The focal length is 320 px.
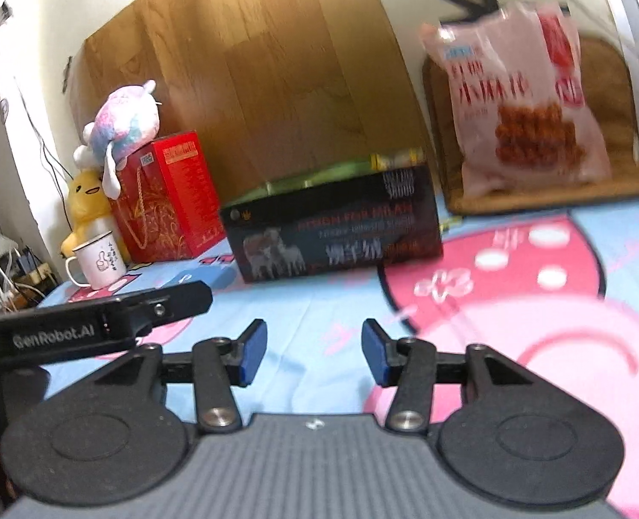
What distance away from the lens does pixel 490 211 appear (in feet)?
1.015

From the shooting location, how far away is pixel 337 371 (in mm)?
182

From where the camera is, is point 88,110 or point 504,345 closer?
point 504,345

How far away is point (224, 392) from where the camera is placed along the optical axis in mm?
67

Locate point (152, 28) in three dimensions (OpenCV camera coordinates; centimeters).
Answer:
(-32.8, -45.6, 43.9)

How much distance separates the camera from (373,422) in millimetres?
57

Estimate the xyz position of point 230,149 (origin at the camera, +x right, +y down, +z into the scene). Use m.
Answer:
(-0.156, -0.195, 0.525)

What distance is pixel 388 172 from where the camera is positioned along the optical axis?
244 mm

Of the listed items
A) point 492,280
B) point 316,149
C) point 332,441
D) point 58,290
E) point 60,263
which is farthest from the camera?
point 60,263

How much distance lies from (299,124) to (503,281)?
38.7cm

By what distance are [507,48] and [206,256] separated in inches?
20.34

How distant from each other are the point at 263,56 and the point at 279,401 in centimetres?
47.9

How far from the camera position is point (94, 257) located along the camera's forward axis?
1.527 ft

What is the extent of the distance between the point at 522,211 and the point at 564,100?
15.5 centimetres

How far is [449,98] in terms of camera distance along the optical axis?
381 mm

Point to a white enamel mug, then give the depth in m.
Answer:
(98, 259), 0.471 m

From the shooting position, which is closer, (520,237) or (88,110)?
(520,237)

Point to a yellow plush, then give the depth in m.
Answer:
(88, 203), 0.500 m

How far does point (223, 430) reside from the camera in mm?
55
